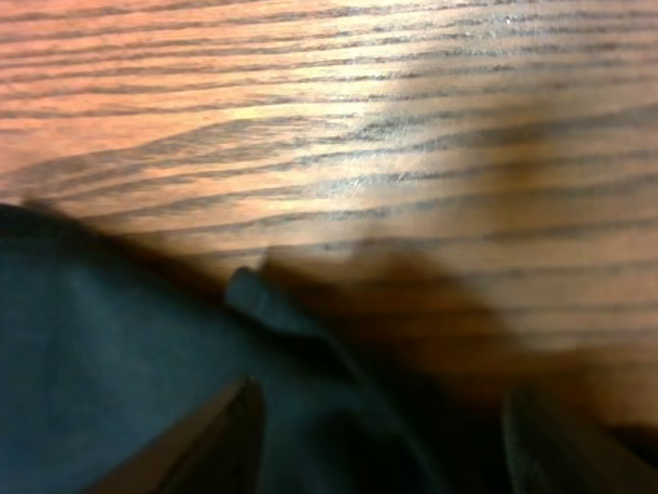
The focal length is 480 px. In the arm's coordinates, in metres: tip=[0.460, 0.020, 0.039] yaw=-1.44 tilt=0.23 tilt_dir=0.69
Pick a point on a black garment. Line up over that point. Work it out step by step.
Black garment: pixel (71, 353)
Spot straight below the gripper: (401, 314)
Gap right in the picture ≈ -0.099 m
Gap up in the picture ≈ -0.016 m
Picture right, in the arm's axes = (cos(yaw), sin(yaw)) = (cos(-1.44), sin(-1.44)) = (0.130, -0.991)
Picture up, in the arm's axes = (-sin(yaw), cos(yaw)) = (0.991, 0.130)
Move = gap right × picture right + gap up × picture up = -0.099 × (0.130, -0.991) + (-0.016) × (0.991, 0.130) = (-0.029, 0.096) m
New position = tip + move = (0.460, 0.020) + (-0.029, 0.096) = (0.431, 0.116) m
Distance to move = √((-0.029)² + 0.096²) = 0.100 m
Lined up to begin with (within 0.02 m)? 0.100 ≥ 0.02, so no
